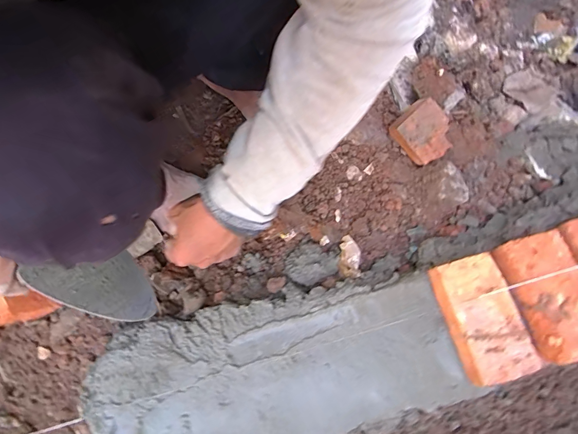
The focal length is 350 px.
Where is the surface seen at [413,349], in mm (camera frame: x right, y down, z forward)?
(167, 178, 478)

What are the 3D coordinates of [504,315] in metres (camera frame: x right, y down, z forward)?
(0.275, 0.126, 0.453)

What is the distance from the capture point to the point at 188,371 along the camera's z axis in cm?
46.9

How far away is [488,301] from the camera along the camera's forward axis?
0.459 metres

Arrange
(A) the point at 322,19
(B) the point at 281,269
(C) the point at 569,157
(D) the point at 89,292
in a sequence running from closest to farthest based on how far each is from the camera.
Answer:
(A) the point at 322,19 < (D) the point at 89,292 < (B) the point at 281,269 < (C) the point at 569,157

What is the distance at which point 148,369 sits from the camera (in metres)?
0.466

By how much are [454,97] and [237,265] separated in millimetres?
503

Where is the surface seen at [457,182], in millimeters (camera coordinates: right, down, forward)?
(275, -56, 582)

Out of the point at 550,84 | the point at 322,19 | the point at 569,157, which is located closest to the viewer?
the point at 322,19

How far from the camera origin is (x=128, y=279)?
0.370m

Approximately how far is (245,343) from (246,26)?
38.5 cm

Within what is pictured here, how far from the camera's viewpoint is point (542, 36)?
0.751 m

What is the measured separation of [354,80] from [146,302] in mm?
282

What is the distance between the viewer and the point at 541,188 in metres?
0.599

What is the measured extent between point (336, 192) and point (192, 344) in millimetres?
317

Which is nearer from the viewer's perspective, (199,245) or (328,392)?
(199,245)

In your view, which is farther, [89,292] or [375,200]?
[375,200]

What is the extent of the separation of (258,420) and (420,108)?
1.708 ft

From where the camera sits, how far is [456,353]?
472 millimetres

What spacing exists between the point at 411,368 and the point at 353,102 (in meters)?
0.368

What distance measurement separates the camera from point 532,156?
62.5 cm

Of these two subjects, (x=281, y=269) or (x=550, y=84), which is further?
(x=550, y=84)

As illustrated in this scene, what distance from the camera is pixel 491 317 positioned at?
0.452m
